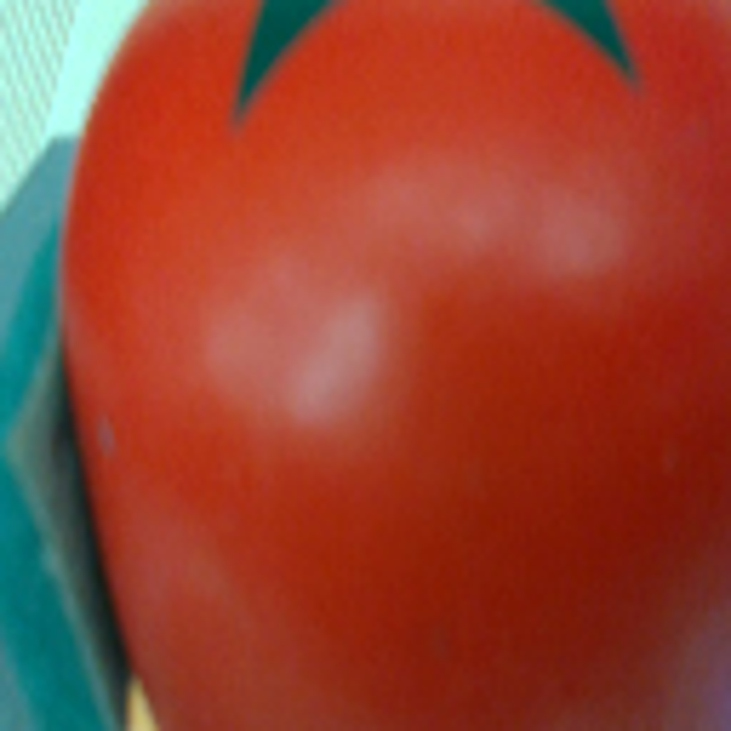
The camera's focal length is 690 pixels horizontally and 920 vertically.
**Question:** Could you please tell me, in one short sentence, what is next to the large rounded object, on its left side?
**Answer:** A teal and grey object is next to it on the left.

**Question:** The red tomato at (402, 402): less than 20 mm from camera?
**Answer:** No

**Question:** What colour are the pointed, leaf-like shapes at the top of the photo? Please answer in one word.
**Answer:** Green

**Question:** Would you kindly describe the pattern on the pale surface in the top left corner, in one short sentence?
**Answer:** It has a pattern of fine diagonal lines.

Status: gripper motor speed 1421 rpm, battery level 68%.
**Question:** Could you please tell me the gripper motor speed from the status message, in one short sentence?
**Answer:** The gripper motor speed is 1421 rpm.

**Question:** I want to know how far point (425, 431) is from the camera. Answer in millimeters.
**Answer:** Roughly 43 mm

